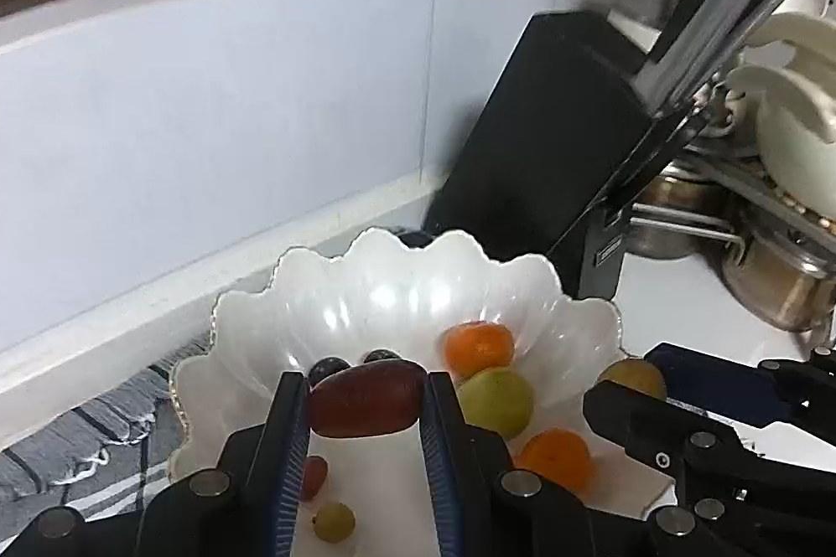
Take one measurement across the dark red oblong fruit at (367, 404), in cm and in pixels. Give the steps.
True span: about 1.8 cm
Edges: (362, 364), (371, 437)
Span in the image = sqrt((371 - 362)^2 + (437 - 364)^2) = 74 px
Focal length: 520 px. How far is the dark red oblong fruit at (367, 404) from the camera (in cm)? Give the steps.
Depth = focal length * true span / span in the image = 520 * 1.8 / 74 = 12.6 cm
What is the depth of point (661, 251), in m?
0.461
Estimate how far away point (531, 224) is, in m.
0.365
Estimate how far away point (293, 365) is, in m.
0.338
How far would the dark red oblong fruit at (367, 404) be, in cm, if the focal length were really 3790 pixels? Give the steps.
Depth = focal length * true span / span in the image = 3790 * 1.8 / 74 = 92.2 cm
